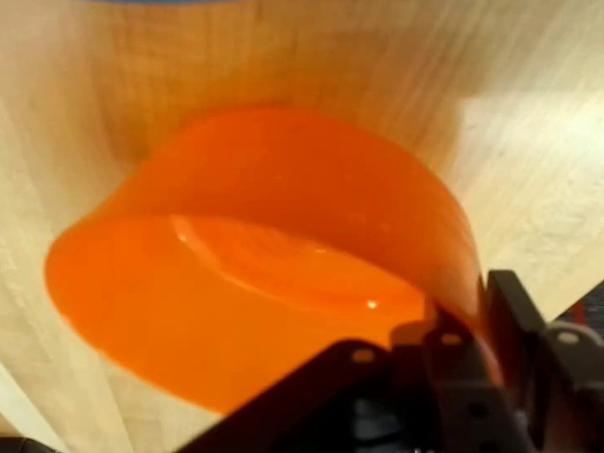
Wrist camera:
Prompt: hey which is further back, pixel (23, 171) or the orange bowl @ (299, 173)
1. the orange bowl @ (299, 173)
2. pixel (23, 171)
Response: 2

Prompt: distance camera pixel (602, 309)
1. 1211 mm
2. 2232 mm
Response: 2

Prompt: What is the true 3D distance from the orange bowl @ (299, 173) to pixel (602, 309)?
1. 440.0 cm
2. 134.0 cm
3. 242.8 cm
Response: 3

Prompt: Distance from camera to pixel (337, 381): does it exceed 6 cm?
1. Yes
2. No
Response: 1

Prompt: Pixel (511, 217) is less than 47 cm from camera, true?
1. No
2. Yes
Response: 2

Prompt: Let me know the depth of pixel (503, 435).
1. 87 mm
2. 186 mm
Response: 1

